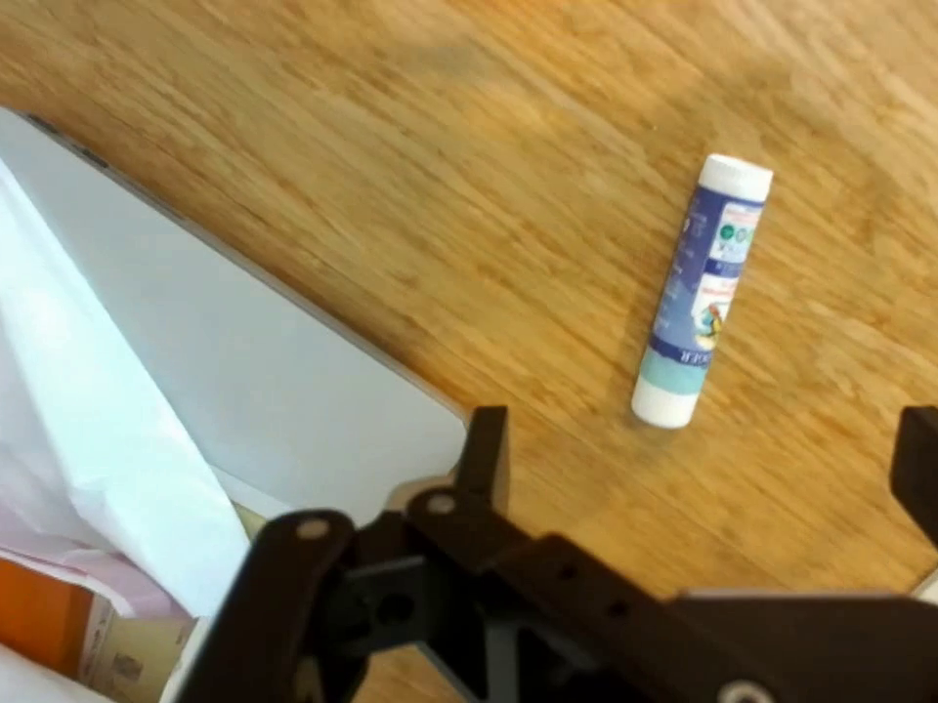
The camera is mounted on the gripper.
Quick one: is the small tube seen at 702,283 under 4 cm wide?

yes

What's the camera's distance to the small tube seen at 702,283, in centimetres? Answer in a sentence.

Relative to the camera, the small tube seen at 702,283 sits at a depth of 25.0 cm.

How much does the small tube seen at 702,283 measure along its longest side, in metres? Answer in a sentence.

In real life, the small tube seen at 702,283 is about 0.102 m long.

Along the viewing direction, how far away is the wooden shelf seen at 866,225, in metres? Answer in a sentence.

The wooden shelf seen at 866,225 has a depth from the camera of 0.247 m.

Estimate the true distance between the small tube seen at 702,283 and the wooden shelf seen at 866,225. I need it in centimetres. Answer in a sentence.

The 3D distance between the small tube seen at 702,283 and the wooden shelf seen at 866,225 comes to 6.0 cm.

